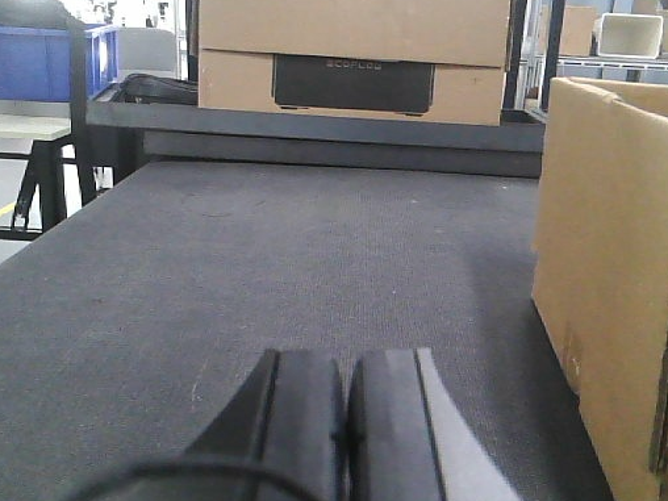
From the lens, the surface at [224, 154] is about 100.2 centimeters away.
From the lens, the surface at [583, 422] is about 39.4 centimeters away.
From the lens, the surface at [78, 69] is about 126.7 centimeters away.
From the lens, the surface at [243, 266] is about 60.4 centimeters away.
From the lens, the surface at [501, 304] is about 54.9 centimeters away.
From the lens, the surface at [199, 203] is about 79.4 centimeters away.
